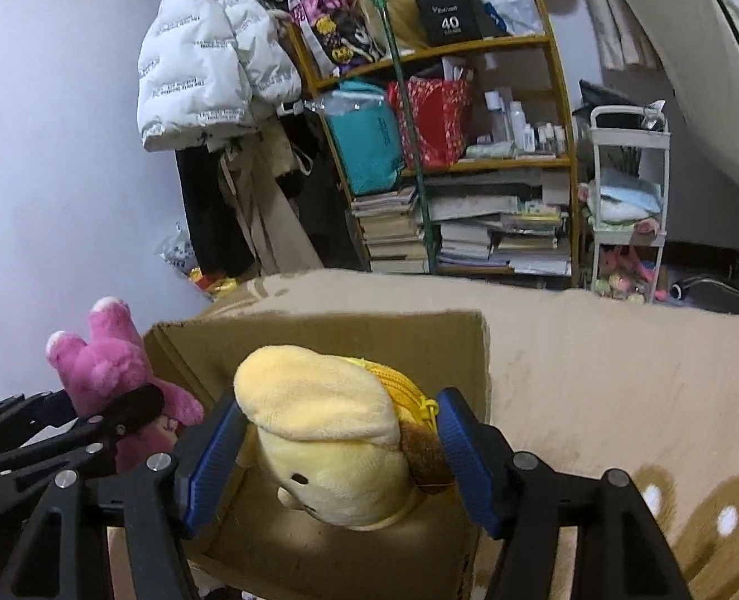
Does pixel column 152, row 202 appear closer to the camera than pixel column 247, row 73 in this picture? No
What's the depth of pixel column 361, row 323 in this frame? The picture puts pixel column 361, row 323 at a depth of 18.7 cm.
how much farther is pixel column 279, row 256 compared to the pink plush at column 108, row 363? The extra depth of pixel column 279, row 256 over the pink plush at column 108, row 363 is 99.8 cm.
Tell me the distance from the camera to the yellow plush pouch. The range from the camera to the yellow plush pouch is 8.7 cm.
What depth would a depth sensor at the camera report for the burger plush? I can't spot any burger plush.
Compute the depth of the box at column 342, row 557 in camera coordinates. The box at column 342, row 557 has a depth from the camera of 17.1 cm.
